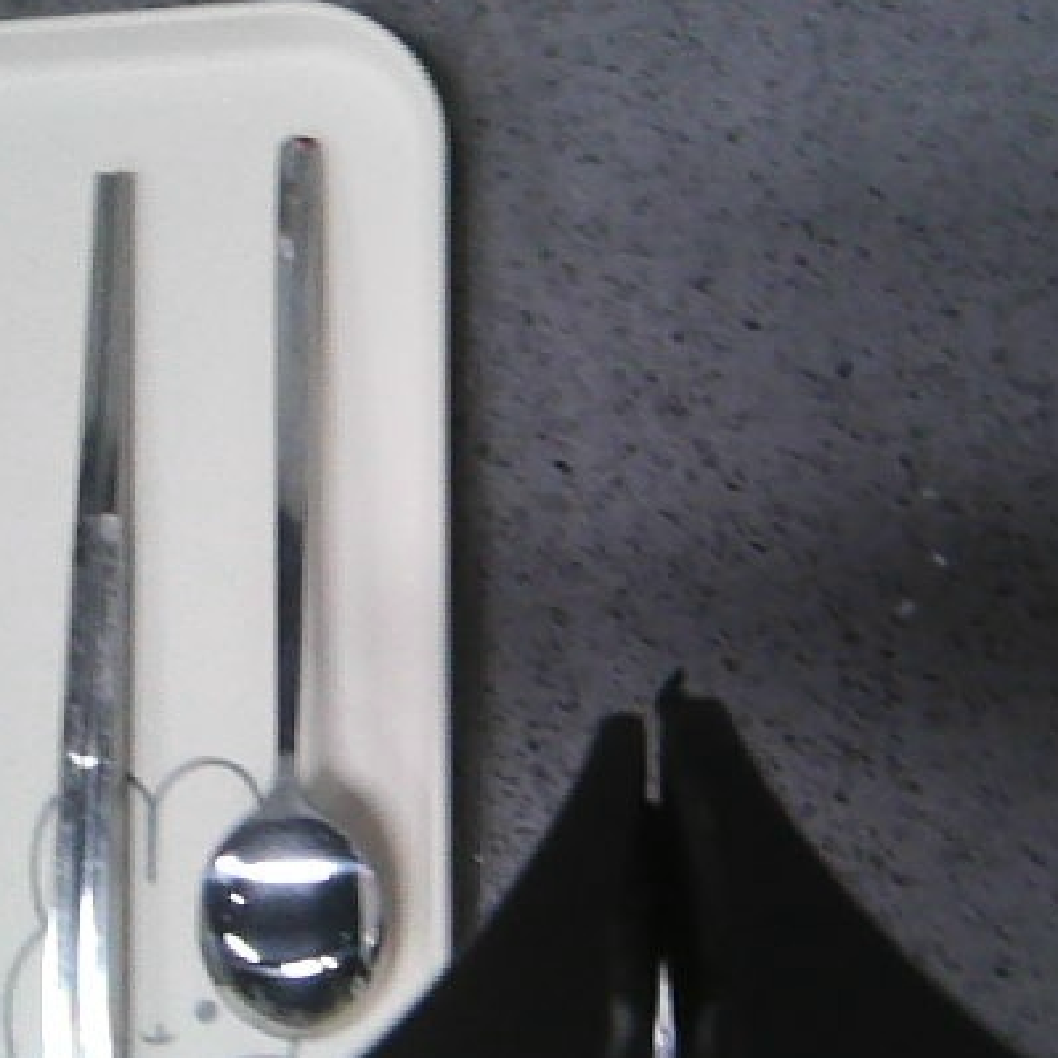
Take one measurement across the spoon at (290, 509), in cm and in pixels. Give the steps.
True size ≈ 18.3 cm
Opposite edges: (290, 139), (290, 1035)
Apparent size = 1035 - 139 = 896 px
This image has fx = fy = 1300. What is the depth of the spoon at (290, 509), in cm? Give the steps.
Distance from the camera = focal length * true size / apparent size = 1300 * 18.3 / 896 = 26.6 cm
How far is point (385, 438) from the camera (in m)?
0.274
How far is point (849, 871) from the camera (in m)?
0.258
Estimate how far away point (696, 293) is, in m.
0.277
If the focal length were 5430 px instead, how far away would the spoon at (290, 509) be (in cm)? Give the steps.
Distance from the camera = focal length * true size / apparent size = 5430 * 18.3 / 896 = 110.9 cm
